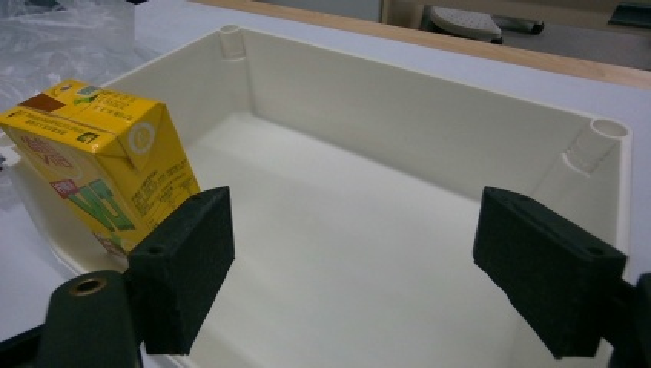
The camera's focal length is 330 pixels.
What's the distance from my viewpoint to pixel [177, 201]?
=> It's 0.176 m away.
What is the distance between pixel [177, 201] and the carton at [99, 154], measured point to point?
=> They're about 0.052 m apart.
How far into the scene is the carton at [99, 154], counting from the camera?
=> Around 0.129 m.
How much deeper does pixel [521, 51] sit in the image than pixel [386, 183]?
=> Around 0.180 m, I think.
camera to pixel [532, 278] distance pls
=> Roughly 0.076 m.
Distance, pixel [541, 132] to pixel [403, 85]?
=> Roughly 0.089 m in a straight line.
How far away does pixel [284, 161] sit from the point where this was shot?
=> It's about 0.276 m away.
